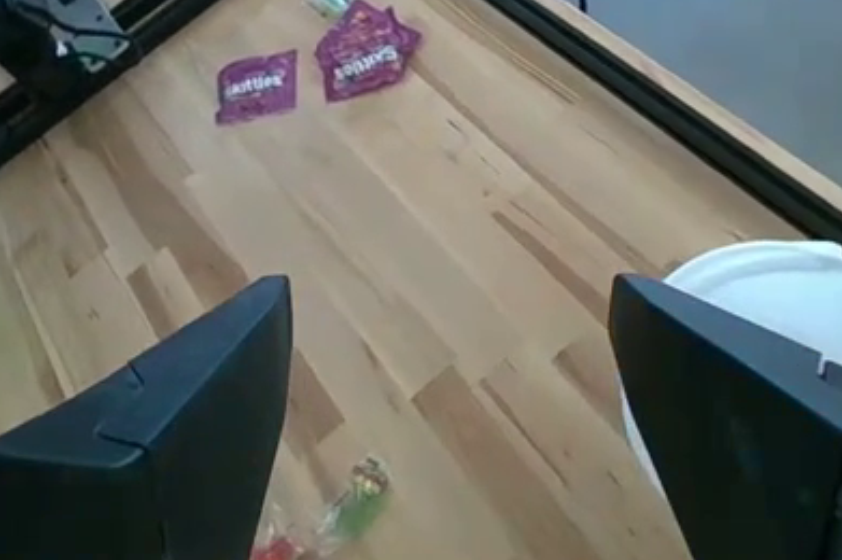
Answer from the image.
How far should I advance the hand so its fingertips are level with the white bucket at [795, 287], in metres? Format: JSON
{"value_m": 0.219}

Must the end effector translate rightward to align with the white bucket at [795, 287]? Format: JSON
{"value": true}

